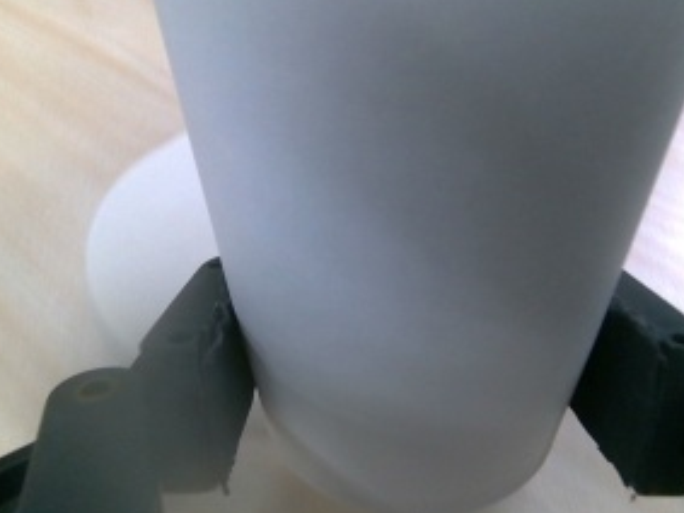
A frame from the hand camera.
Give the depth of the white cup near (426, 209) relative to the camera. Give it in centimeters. 4.7
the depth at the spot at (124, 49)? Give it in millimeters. 219
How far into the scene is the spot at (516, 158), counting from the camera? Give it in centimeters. 4.4
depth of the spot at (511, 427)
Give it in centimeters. 7.3
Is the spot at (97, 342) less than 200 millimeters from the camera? yep
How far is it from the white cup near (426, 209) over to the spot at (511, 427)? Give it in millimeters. 41
